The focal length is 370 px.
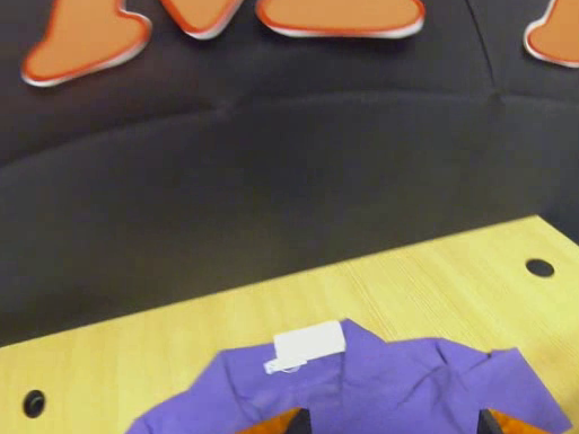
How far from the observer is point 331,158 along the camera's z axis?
1.422 ft

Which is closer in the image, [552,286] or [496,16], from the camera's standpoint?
[496,16]

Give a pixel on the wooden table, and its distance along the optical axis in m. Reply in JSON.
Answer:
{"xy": [465, 290], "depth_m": 0.496}

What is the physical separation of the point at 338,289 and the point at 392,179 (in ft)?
0.69

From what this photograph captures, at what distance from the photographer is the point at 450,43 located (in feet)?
1.10

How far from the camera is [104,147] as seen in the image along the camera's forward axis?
1.146 ft

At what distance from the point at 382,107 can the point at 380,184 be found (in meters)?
0.13

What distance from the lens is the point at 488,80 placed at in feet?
1.24

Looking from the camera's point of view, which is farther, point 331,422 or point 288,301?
point 288,301

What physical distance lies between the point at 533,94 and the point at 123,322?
0.75 meters

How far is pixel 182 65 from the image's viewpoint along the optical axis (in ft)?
1.05

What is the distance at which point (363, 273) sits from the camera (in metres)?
0.57

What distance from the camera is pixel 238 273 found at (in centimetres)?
54.0

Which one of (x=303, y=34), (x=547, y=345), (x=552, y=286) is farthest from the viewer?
(x=552, y=286)

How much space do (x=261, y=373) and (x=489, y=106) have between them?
495mm

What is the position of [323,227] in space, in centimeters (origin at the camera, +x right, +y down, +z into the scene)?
(4.8, 1.6, 51.5)

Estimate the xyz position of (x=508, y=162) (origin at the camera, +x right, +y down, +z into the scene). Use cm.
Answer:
(33.8, -11.2, 49.6)

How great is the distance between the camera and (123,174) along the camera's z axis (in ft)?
1.24
